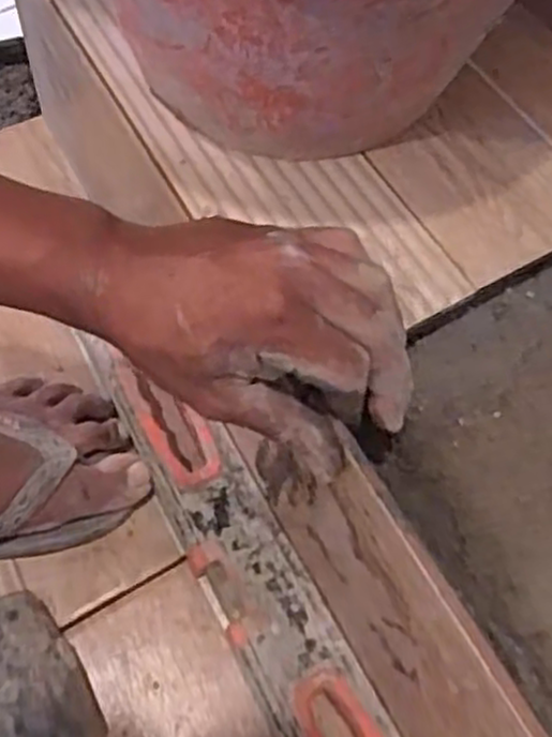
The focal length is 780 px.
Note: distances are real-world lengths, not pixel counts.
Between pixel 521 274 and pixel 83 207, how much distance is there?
233 millimetres

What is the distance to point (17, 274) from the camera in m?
0.318

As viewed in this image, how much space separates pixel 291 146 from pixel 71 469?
9.99 inches

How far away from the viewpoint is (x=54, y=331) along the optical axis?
0.589 meters

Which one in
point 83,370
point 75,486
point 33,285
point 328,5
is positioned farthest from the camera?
point 83,370

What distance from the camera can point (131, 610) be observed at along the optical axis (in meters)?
0.529

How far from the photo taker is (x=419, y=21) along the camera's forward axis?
301 mm

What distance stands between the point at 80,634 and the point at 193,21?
380 millimetres

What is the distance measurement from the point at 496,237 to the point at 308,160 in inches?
4.06

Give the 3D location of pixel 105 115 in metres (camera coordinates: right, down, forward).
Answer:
(-0.140, -0.207, 0.606)

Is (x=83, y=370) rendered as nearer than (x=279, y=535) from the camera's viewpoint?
No

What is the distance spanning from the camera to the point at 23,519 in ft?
1.631

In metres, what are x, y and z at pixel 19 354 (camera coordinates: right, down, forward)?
(-0.194, -0.012, 0.587)

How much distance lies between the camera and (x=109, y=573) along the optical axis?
541 millimetres

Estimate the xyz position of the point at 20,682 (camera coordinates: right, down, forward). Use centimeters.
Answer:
(-13.6, 16.0, 44.6)

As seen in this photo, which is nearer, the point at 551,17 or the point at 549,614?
the point at 549,614

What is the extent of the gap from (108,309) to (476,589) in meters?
0.210

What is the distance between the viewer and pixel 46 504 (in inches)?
19.68

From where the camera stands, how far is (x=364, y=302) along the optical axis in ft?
1.087

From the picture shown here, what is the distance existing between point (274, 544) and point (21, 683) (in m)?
0.166

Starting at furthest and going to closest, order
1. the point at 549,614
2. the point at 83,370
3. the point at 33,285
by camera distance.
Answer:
the point at 83,370
the point at 549,614
the point at 33,285

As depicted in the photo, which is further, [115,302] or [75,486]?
[75,486]

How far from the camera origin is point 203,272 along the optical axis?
12.89 inches
